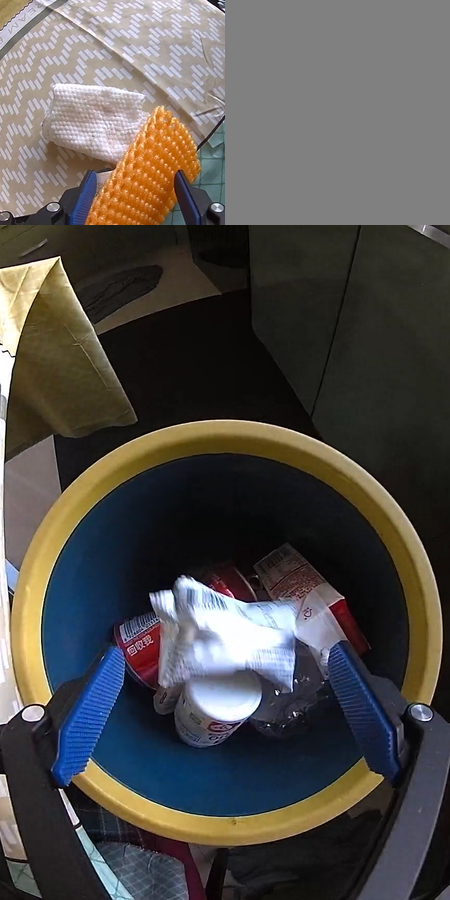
- please estimate depth for the point at (132, 120)
Measure in cm. Digits only.
= 15.8
- Measure how far the point at (79, 76) and the tablecloth at (108, 39) are from each other. Measure in cm. Digits only.
= 5.7
- What's the range from the camera to the point at (79, 76)? Measure in cm. Digits only.
= 19.1
- I want to know how far the tablecloth at (108, 39) is from the camera. Measure in cm. Digits only.
= 19.8
- Estimate how far from the lens the point at (183, 105) is. Measure in cm. Digits only.
= 16.6
- From the camera, how far is the point at (44, 1)? Measure in cm. Digits only.
= 24.0
